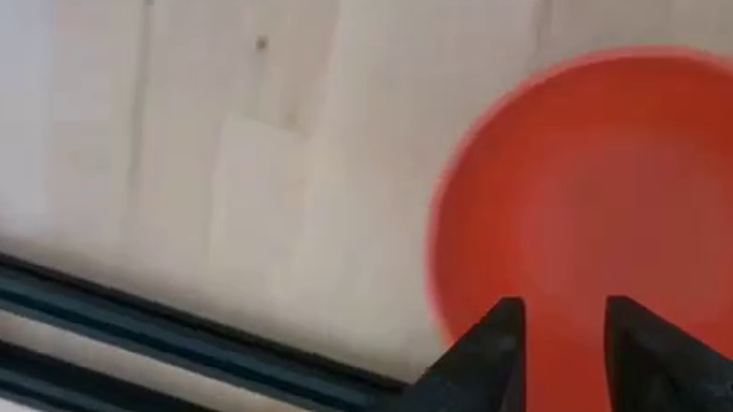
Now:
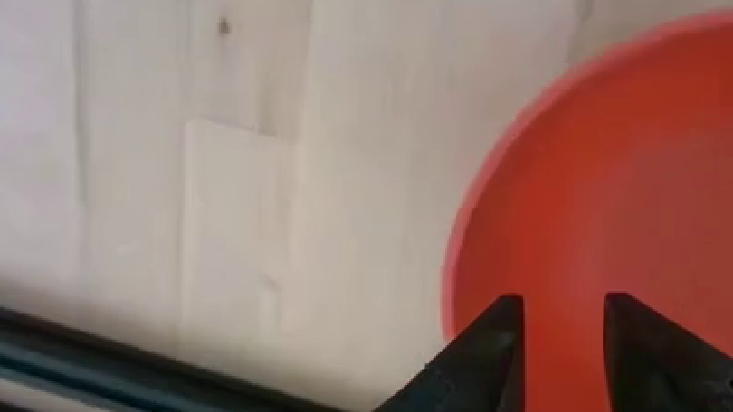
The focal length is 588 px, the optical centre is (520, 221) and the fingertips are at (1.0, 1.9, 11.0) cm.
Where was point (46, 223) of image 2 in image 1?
[96, 199]
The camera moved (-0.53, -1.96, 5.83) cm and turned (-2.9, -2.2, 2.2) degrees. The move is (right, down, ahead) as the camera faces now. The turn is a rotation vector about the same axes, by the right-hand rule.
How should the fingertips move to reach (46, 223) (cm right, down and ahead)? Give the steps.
Match in image 1: (96, 199)
Lens distortion: small
With the camera's turn undone = (96, 199) rotated by (2.9, 2.2, -2.2) degrees = (127, 186)
Parallax in x = 127 - 46 = 81 px
Pixels from centre = 127 - 520 = -393 px
Depth = (focal length * move right - pixels from centre * move ahead) / parallax = (588 * (-0.53) - (-393) * 5.83) / 81 = (-311.64 - (-2291.19)) / 81 = 1979.55 / 81 = 24.4 cm
Right of the camera ≈ -20.0 cm
Down from the camera ≈ 0.1 cm
From the fingertips = (right, down, depth) - fingertips = (-20.0, 0.1, 24.4) - (1.0, 1.9, 11.0) = (-21.0, -1.8, 13.4) cm
Between the fingers? no
